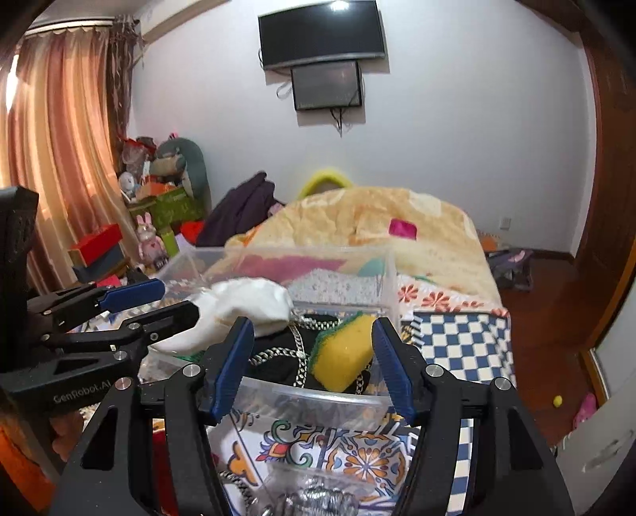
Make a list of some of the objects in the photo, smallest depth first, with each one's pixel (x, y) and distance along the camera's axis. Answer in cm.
yellow sponge: [339, 354]; 14.9 cm
silver metal chain: [300, 381]; 15.7 cm
black cloth: [283, 370]; 16.2 cm
silver metal chain: [260, 358]; 17.2 cm
white cloth: [268, 305]; 19.2 cm
silver metal chain: [302, 321]; 21.5 cm
clear plastic box: [191, 270]; 30.0 cm
beige blanket: [446, 251]; 59.0 cm
black cloth: [247, 205]; 89.4 cm
pink bunny toy: [152, 251]; 96.6 cm

